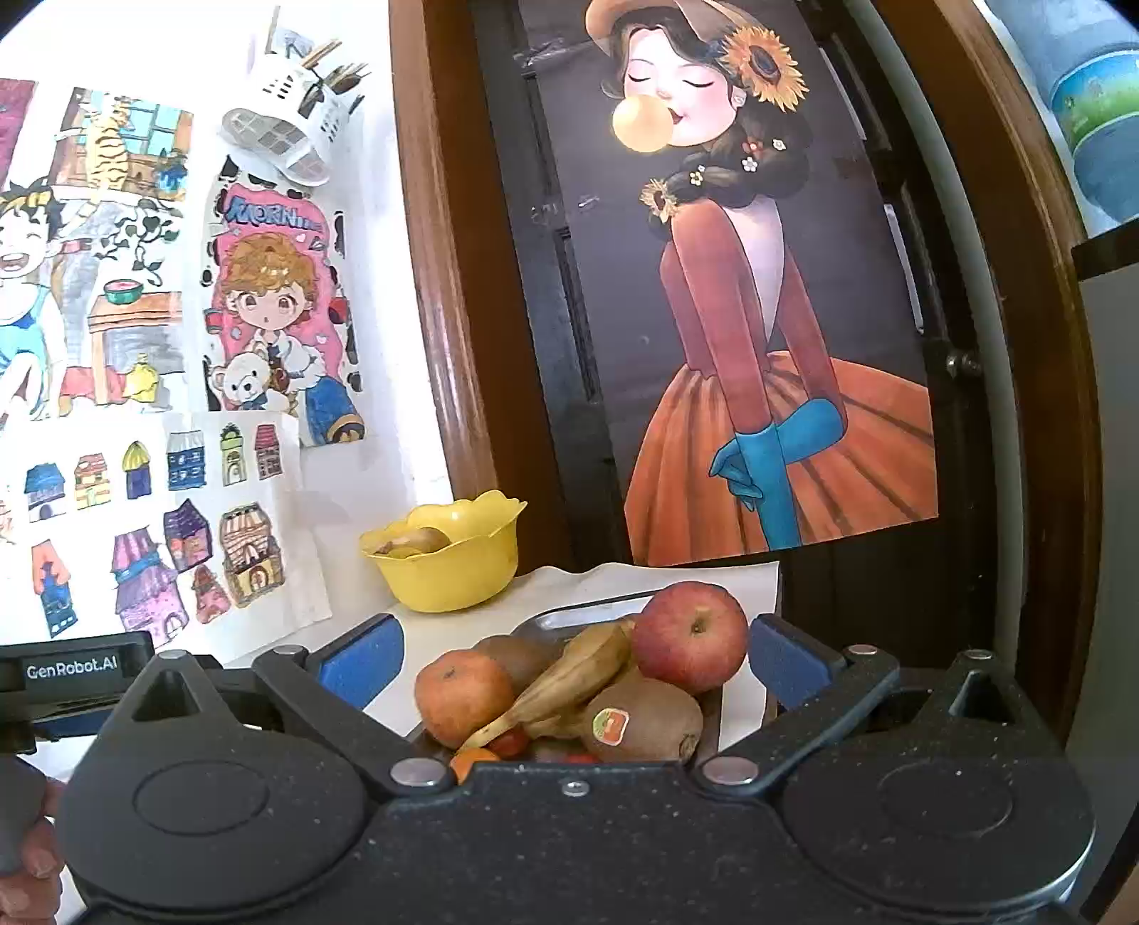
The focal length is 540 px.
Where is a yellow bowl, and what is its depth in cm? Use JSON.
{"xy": [448, 569], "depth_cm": 59.3}
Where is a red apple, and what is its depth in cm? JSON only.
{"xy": [688, 635], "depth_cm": 29.3}
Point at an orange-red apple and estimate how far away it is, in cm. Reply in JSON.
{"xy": [463, 694], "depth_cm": 31.7}
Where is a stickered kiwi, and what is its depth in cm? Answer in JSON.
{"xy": [644, 719], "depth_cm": 25.3}
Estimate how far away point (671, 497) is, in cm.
94.1
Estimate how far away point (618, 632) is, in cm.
35.9
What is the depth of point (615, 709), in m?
0.263
